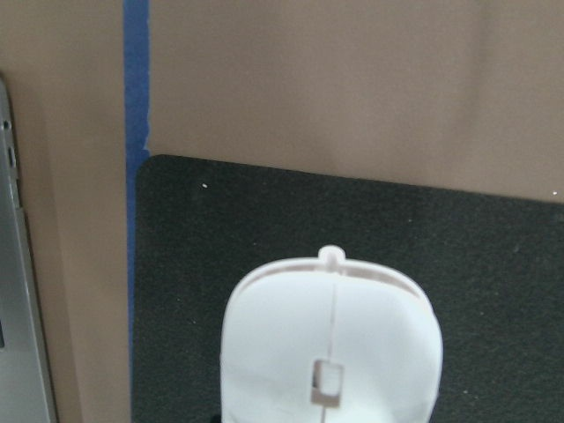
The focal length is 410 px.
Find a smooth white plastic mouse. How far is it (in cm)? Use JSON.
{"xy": [331, 339], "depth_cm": 14.2}
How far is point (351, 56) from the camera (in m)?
0.149
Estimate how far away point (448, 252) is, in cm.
16.4
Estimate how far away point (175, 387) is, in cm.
19.2
